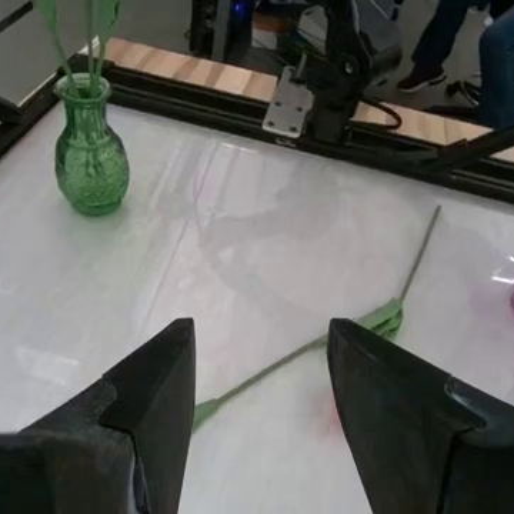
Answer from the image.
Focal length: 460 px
**Question:** If the green vase were removed, would the number of items to the left of the gripper, from the camera's view, go down? Return JSON.
**Answer:** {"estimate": "yes"}

**Question:** Suppose the green vase gets bumped leftward in the photo. Does that move it toward the centre? Return JSON.
**Answer:** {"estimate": "no"}

